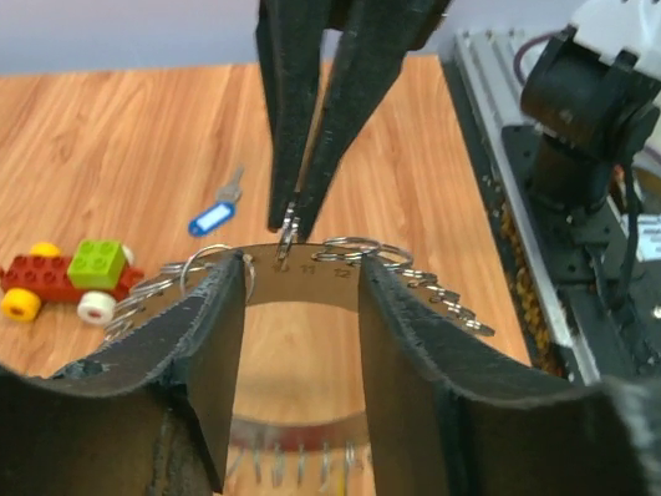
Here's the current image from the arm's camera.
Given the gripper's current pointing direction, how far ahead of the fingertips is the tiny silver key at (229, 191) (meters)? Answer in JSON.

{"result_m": 0.253}

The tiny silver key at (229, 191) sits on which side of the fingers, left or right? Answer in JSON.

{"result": "left"}

